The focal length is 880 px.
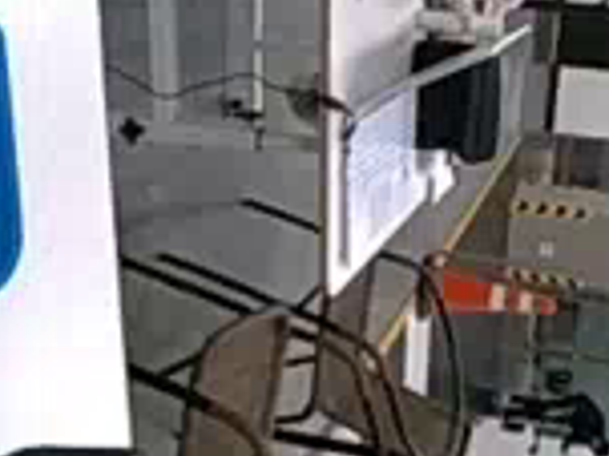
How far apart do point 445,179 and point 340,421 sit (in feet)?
2.473

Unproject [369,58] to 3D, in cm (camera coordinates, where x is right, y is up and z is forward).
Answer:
(10.3, 26.2, 134.7)

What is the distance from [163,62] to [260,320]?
570mm

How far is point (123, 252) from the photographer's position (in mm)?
2149

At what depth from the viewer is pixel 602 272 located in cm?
817.4

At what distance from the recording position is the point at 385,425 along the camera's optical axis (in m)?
2.239

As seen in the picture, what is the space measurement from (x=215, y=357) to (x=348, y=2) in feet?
2.347

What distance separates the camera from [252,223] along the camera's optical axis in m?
2.815

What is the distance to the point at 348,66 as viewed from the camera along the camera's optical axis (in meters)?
1.255

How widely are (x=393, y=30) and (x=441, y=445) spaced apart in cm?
131.6

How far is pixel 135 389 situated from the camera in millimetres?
2276

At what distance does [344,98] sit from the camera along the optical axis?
125.3cm

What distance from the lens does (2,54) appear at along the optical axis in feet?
1.344

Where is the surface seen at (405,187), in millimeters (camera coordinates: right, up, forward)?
(192, 75, 1625)

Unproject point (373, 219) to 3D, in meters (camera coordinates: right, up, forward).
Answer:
(0.117, 0.013, 1.443)

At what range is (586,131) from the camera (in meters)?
9.523
